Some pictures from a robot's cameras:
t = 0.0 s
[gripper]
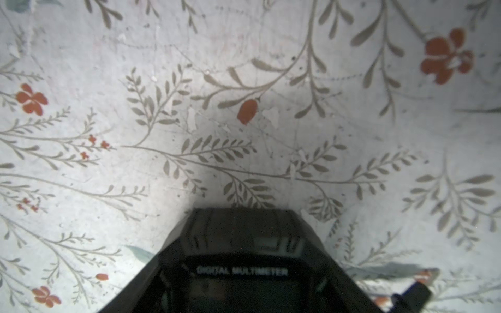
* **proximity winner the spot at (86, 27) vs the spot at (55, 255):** The spot at (86, 27)
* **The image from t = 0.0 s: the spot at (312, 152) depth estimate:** 8.6cm
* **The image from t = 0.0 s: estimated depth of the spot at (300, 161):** 8.8cm
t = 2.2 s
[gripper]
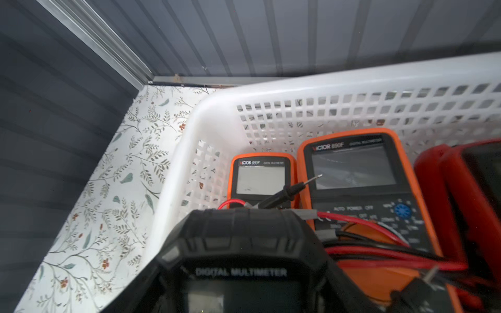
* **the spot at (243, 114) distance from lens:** 21.1cm
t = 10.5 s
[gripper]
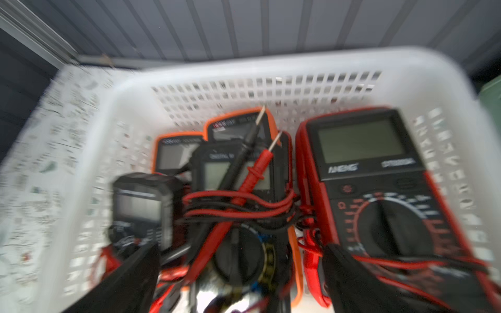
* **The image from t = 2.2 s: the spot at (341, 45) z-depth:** 24.6cm
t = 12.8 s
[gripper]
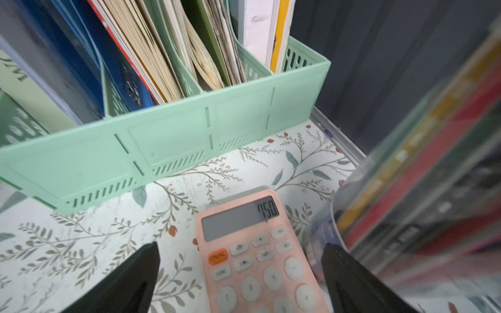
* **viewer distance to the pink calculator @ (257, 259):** 15.9cm
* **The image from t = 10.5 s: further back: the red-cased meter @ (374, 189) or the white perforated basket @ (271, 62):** The white perforated basket
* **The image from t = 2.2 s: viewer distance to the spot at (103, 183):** 36.1cm
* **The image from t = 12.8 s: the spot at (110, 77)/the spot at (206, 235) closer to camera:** The spot at (206, 235)
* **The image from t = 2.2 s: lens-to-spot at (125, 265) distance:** 27.3cm
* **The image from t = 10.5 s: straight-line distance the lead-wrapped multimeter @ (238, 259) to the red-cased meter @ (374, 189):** 11.6cm
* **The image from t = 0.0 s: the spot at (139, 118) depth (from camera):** 8.7cm
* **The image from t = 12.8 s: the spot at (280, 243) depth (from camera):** 16.7cm
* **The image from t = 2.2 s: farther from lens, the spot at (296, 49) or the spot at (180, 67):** The spot at (180, 67)
